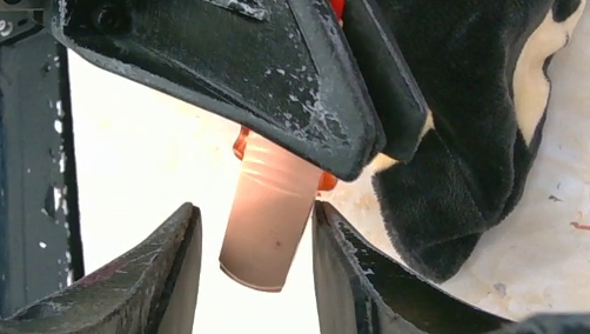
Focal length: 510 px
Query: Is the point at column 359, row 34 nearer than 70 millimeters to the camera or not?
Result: no
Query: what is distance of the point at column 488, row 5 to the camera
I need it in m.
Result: approx. 0.202 meters
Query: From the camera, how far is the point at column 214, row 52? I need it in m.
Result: approx. 0.111 meters
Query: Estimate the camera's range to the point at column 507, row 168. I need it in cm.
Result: approx. 24.5 centimeters
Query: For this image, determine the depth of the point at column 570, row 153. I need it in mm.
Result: approx. 288 millimeters
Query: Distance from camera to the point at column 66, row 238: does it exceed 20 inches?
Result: no
